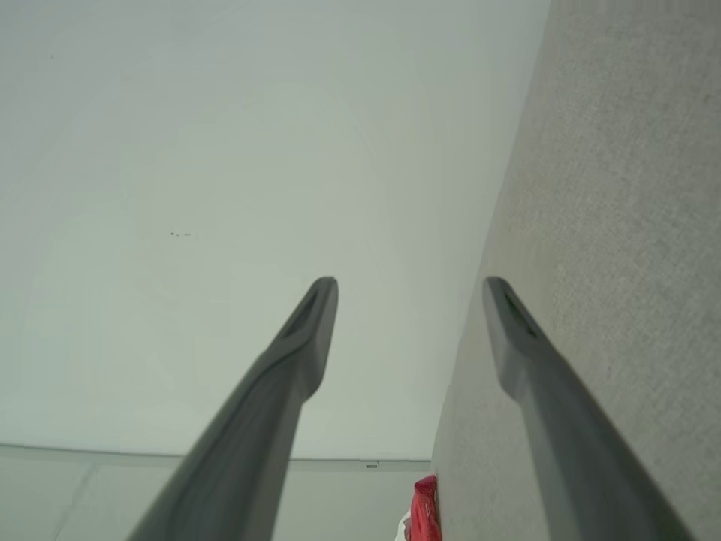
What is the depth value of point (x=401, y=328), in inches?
around 31.9 in
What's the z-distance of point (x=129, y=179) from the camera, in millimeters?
around 656 mm
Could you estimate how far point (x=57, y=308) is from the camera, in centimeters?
around 82.9 cm
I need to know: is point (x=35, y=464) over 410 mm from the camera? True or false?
true
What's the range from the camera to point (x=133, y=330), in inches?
around 33.8 in
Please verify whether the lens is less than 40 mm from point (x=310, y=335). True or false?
false
